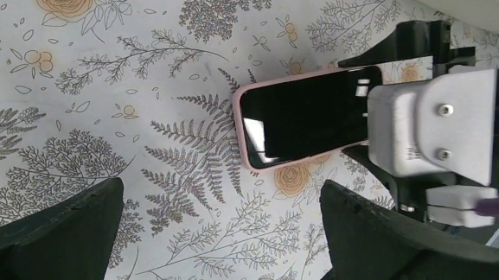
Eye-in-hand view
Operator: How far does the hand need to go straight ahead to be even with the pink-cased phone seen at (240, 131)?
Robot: About 11.0 cm.
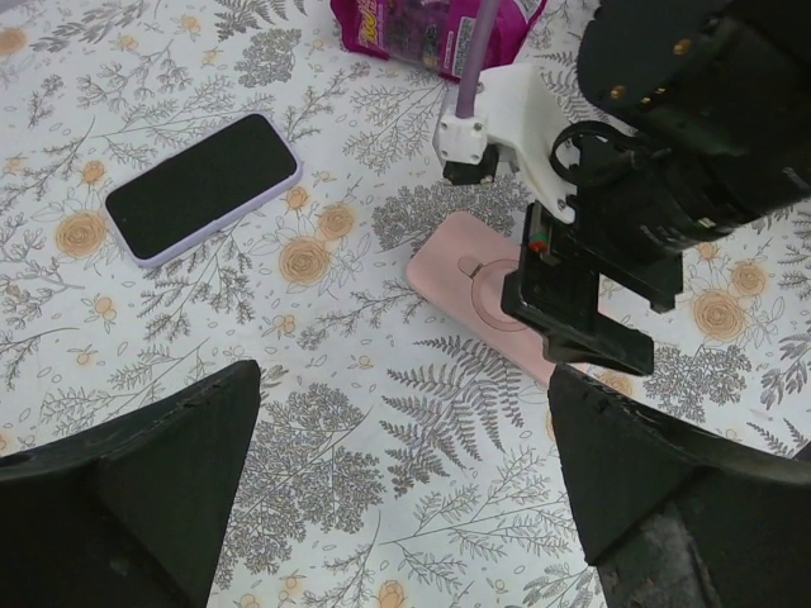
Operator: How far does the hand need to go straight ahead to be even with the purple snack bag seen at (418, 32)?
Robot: About 34.3 cm.
